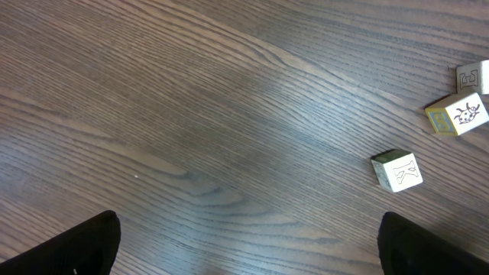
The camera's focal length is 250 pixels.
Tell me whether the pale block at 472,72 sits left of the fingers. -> nope
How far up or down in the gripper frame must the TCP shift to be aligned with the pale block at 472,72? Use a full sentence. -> The gripper's vertical error to the pale block at 472,72, expressed in its own frame, is 0.025 m up.
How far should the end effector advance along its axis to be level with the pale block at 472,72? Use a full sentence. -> Along where the gripper points, the separation between its tips and the pale block at 472,72 is 0.165 m.
